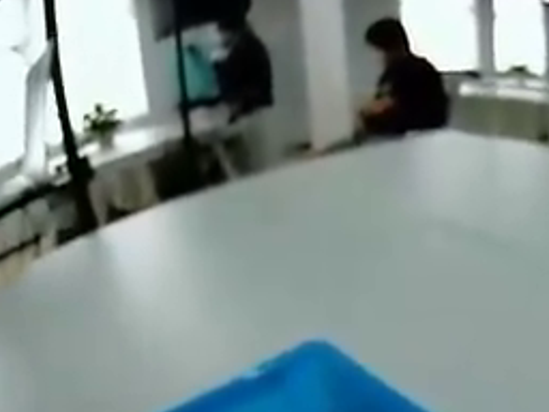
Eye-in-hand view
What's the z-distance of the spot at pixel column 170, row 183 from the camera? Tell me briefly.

Estimated at 2.70 metres.

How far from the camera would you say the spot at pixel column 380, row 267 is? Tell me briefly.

Around 0.42 metres.

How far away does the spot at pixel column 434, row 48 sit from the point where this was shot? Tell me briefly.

Roughly 4.75 metres.

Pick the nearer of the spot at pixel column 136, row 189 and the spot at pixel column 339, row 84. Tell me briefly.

That's the spot at pixel column 136, row 189.

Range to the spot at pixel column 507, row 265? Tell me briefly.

It's roughly 0.39 metres from the lens.

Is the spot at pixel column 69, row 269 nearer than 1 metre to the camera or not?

yep

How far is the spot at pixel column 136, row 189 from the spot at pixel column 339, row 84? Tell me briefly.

I get 1.83 metres.

